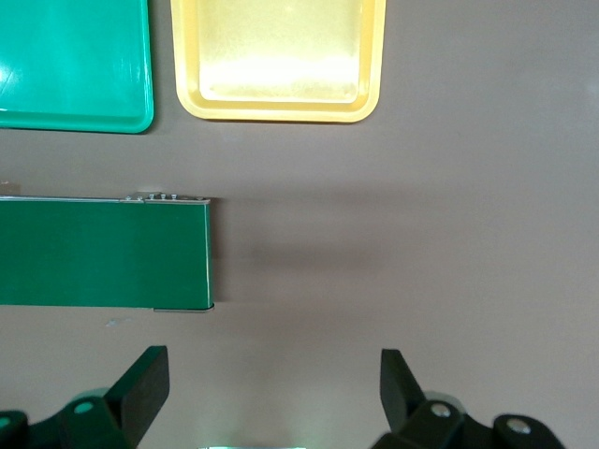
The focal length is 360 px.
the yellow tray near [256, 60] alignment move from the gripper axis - 4.6 centimeters to the left and 24.4 centimeters up
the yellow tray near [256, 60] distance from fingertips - 43.1 centimeters
